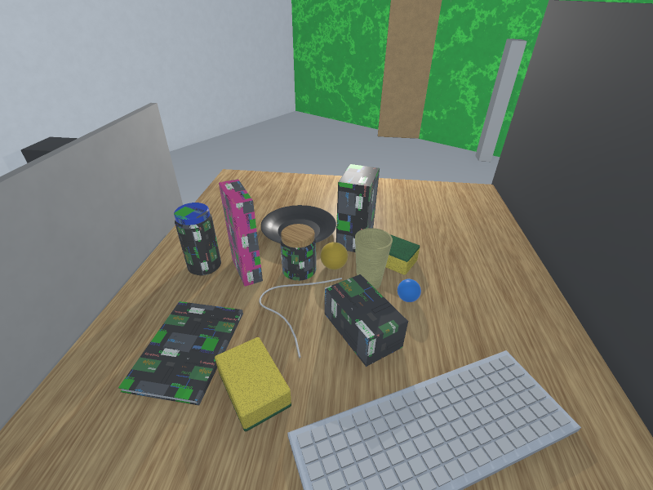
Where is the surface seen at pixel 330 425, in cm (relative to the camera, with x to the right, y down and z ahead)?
(0.6, 23.1, 45.0)

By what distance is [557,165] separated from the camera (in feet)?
2.385

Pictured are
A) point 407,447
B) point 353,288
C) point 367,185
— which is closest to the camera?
point 407,447

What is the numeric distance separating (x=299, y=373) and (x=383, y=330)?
0.143 meters

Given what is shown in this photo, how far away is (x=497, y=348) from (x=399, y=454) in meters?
0.257

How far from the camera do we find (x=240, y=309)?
62.0 centimetres

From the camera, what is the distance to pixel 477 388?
496 millimetres

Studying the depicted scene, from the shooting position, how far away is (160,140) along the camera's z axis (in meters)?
1.078

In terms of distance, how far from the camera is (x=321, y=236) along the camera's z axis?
31.98 inches

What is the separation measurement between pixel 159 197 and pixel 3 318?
0.548 m

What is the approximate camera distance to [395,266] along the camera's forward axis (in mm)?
720

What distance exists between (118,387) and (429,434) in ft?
1.404

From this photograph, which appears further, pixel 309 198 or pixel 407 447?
pixel 309 198

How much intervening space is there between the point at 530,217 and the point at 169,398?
2.694 ft

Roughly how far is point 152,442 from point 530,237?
0.832 meters

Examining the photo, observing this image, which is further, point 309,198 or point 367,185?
point 309,198

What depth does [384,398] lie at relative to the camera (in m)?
0.484

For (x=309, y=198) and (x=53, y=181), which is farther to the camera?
(x=309, y=198)

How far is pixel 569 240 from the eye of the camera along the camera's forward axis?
0.670 m

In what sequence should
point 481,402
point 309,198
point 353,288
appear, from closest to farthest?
point 481,402 → point 353,288 → point 309,198

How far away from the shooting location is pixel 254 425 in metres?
0.461

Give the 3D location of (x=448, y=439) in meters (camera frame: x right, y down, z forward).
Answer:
(0.152, 0.242, 0.438)

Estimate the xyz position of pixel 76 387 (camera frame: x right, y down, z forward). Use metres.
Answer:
(-0.361, 0.205, 0.507)
